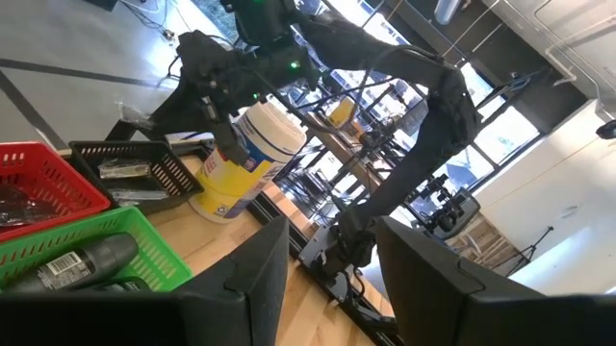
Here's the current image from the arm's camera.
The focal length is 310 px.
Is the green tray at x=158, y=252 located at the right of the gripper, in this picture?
No
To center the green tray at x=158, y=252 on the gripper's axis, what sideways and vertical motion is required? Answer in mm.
Left 186 millimetres, down 150 millimetres
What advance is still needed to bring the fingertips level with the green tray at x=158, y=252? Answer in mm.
210 millimetres
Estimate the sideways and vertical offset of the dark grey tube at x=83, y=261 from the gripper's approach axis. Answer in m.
Left 0.229 metres, down 0.124 metres
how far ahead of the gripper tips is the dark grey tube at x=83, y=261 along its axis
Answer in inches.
6.0 inches
